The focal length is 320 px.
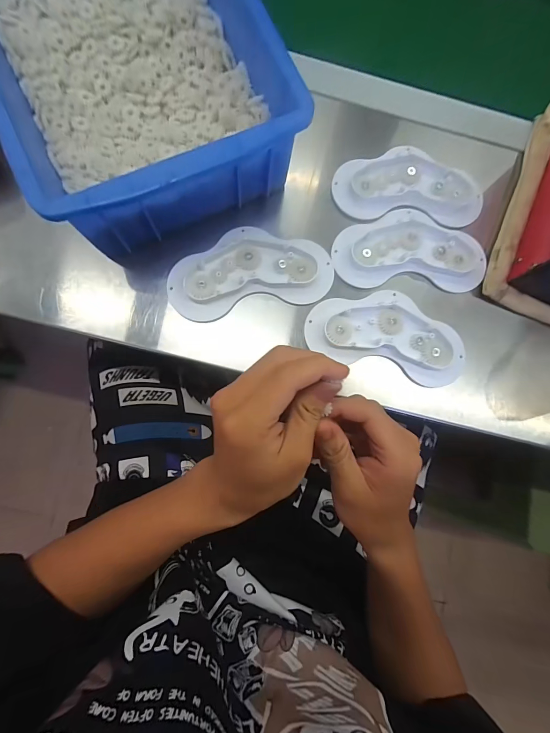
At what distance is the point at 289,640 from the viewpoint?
27.7 cm

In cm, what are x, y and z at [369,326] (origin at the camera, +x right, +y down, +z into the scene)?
(8.7, -3.7, 29.8)

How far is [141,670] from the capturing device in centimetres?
19.2

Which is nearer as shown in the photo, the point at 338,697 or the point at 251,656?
the point at 338,697

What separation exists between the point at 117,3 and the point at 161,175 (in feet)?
0.768

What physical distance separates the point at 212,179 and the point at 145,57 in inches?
6.32

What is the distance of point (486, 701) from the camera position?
67.08 inches

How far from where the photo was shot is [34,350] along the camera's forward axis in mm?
1052

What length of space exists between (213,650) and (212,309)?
10.08 inches

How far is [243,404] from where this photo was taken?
7.86 inches

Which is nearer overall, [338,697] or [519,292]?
[338,697]

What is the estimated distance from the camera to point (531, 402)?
0.430 metres

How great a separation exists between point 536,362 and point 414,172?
29.6 centimetres

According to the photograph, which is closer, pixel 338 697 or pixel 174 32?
pixel 338 697

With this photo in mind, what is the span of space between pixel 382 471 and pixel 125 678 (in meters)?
0.199

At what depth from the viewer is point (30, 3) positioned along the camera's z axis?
0.286m

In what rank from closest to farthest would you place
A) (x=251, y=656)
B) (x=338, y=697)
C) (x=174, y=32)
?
(x=338, y=697)
(x=251, y=656)
(x=174, y=32)

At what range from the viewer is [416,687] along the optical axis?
11.35 inches

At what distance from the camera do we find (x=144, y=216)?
260mm

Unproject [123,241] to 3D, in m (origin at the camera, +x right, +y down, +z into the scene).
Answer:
(-0.129, -0.107, 0.276)

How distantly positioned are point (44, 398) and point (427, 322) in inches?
49.12

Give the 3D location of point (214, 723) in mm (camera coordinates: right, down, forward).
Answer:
(-34, 197, 178)

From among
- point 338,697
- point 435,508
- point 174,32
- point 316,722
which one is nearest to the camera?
point 316,722
